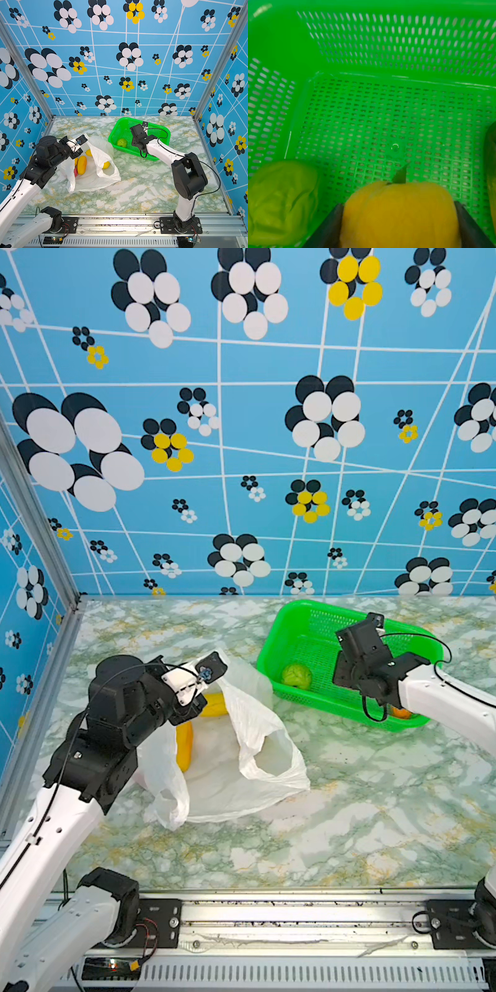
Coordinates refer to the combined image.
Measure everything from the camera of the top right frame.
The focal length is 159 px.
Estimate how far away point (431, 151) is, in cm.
19.8
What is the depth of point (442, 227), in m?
0.075
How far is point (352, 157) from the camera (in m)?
0.208
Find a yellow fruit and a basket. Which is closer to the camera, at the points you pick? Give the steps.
Yellow fruit: at (400, 228), depth ≈ 7.1 cm
Basket: at (400, 43), depth ≈ 18.3 cm
Comparison: 7.1 < 18.3
Closer to the camera: yellow fruit
